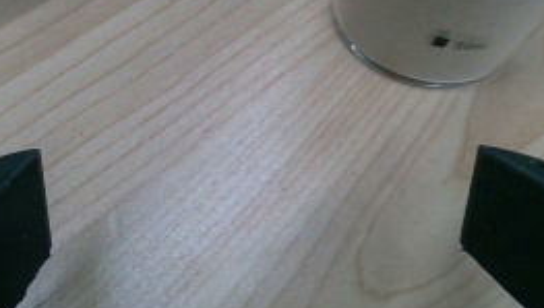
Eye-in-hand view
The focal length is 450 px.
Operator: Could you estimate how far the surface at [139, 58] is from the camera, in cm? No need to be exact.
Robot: Approx. 12 cm.
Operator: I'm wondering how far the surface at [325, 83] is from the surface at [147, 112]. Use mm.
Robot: Approx. 48 mm.
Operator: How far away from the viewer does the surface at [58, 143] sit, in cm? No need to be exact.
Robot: Approx. 10 cm.
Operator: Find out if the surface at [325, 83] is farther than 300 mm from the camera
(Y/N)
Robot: N.
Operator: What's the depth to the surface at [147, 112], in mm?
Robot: Approx. 111 mm.
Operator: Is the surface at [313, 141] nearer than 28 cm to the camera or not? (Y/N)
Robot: Y.
